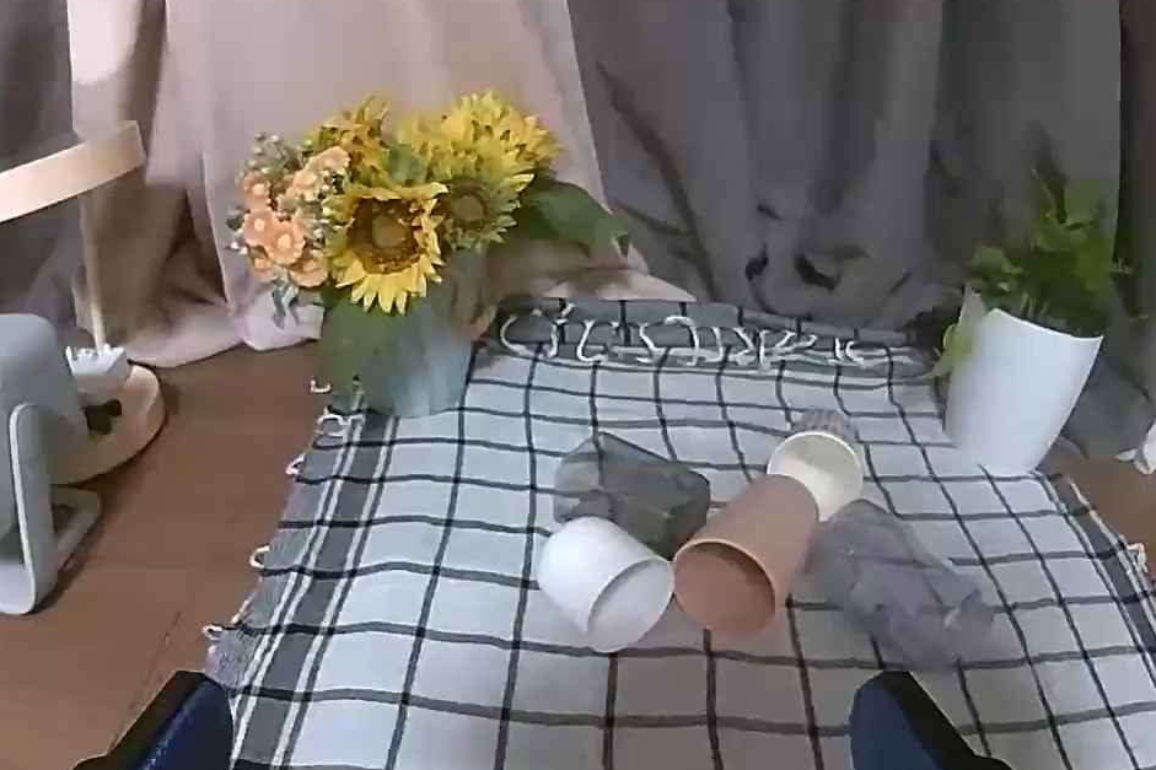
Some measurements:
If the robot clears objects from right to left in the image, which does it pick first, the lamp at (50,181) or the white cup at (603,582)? the white cup
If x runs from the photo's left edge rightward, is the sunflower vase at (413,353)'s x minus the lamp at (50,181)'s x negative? no
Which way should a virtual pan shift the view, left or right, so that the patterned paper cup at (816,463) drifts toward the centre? right
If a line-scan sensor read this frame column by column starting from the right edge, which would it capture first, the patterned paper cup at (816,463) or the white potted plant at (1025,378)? the white potted plant
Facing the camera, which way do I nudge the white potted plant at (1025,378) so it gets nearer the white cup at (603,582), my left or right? right
